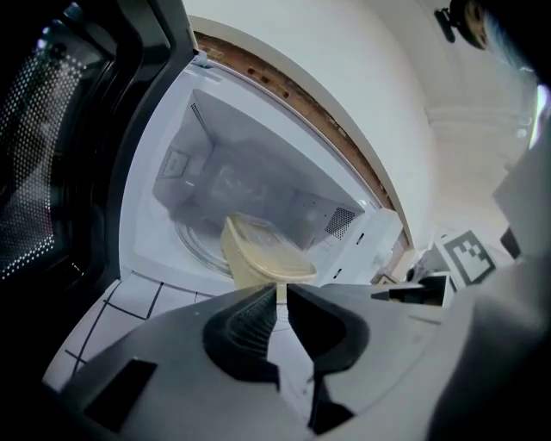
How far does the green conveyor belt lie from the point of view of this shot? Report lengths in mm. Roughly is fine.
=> No green conveyor belt visible
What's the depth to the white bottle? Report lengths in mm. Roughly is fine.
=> Not in view
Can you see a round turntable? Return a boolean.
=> True
